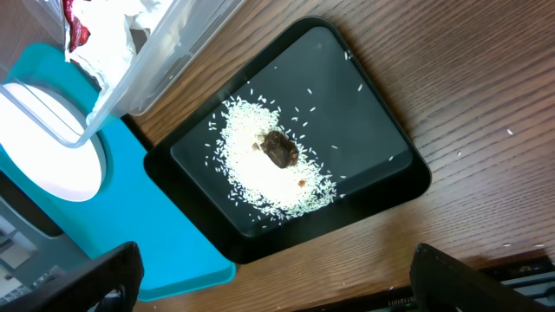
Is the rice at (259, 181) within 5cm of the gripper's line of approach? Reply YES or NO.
NO

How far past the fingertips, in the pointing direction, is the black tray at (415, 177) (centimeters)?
Along the gripper's pointing direction, the black tray at (415, 177) lies ahead of the fingertips by 16.5cm.

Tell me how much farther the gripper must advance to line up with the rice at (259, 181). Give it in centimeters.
Looking down the gripper's axis, the fingertips are behind the rice at (259, 181) by 22.7cm.

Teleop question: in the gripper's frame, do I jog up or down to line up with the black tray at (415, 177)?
To aim directly at the black tray at (415, 177), the end effector must shift, in its own frame, down.

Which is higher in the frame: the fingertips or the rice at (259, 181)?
In the frame, the rice at (259, 181) appears higher than the fingertips.

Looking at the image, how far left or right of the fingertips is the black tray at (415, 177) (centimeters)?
Centering the tool tip on the black tray at (415, 177) calls for a sideways translation of 13.4cm right.

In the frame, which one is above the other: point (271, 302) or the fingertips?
In the frame, the fingertips are above point (271, 302).

